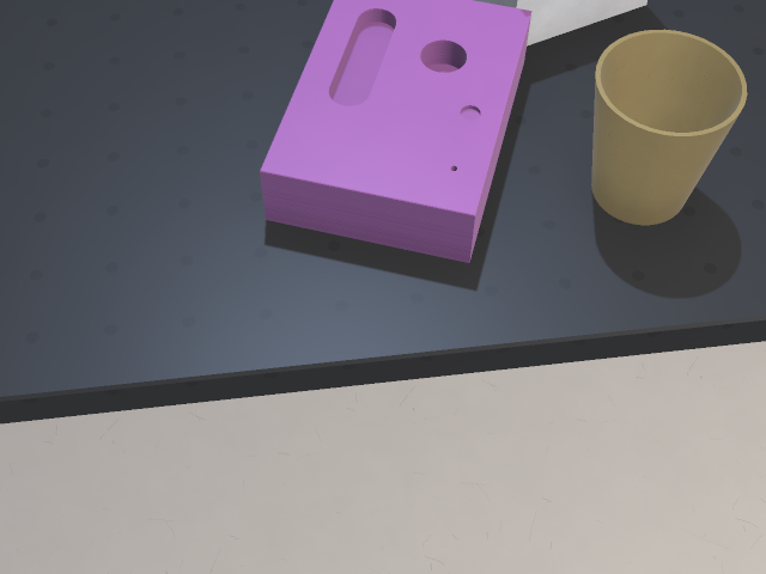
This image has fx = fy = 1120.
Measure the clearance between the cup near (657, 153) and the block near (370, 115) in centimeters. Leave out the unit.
5.8
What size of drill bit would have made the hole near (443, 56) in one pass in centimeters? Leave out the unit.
3.1
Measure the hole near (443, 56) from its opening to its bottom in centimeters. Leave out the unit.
2.2
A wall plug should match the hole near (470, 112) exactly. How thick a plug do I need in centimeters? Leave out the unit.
1.3
